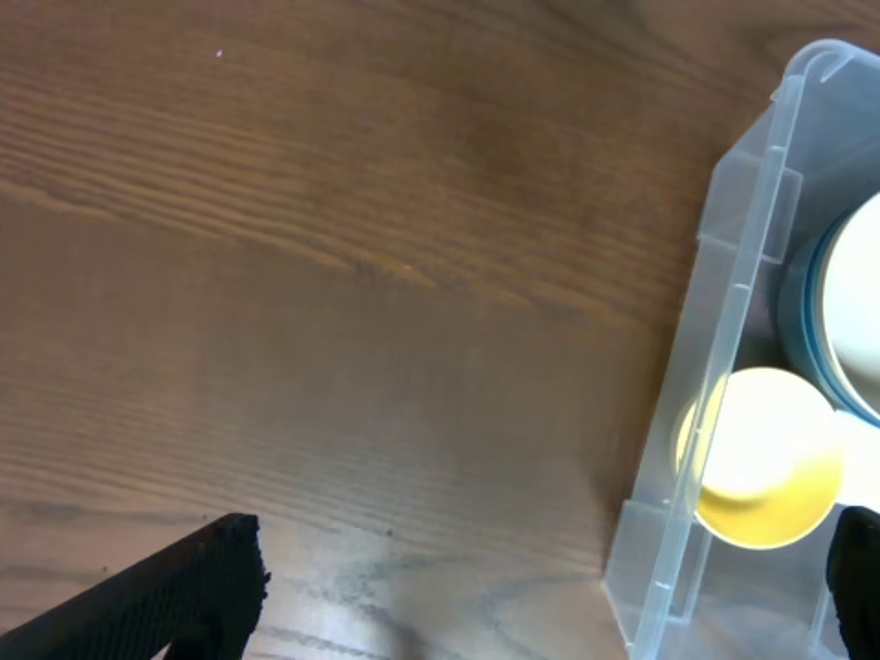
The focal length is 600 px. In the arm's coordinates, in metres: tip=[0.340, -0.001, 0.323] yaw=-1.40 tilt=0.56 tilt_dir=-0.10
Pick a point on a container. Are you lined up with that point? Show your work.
Container: at (866, 125)
Where the gripper would land: (452, 415)
Offset right in the picture ≈ 0.261 m
Offset up in the picture ≈ 0.193 m
Picture right, in the arm's axes = (cos(yaw), sin(yaw)) = (cos(-1.40), sin(-1.40)) = (0.170, -0.985)
Picture up, in the arm's axes = (-sin(yaw), cos(yaw)) = (0.985, 0.170)
Move = offset right * picture right + offset up * picture up = 0.261 * (0.170, -0.985) + 0.193 * (0.985, 0.170) = (0.234, -0.224) m
New position = tip + move = (0.340, -0.001) + (0.234, -0.224) = (0.574, -0.225) m
Length of the move = sqrt(0.234^2 + (-0.224)^2) = 0.324 m
Lined up (within 0.02 m)? 0.324 >= 0.02, so no
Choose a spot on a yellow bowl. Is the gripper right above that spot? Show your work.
Yellow bowl: at (759, 514)
Where the gripper would land: (452, 415)
Offset right in the picture ≈ 0.216 m
Offset up in the picture ≈ -0.068 m
Picture right, in the arm's axes = (cos(yaw), sin(yaw)) = (cos(-1.40), sin(-1.40)) = (0.170, -0.985)
Picture up, in the arm's axes = (-sin(yaw), cos(yaw)) = (0.985, 0.170)
Move = offset right * picture right + offset up * picture up = 0.216 * (0.170, -0.985) + (-0.068) * (0.985, 0.170) = (-0.030, -0.224) m
New position = tip + move = (0.340, -0.001) + (-0.030, -0.224) = (0.310, -0.225) m
Length of the move = sqrt((-0.030)^2 + (-0.224)^2) = 0.226 m
Lined up (within 0.02 m)? 0.226 >= 0.02, so no
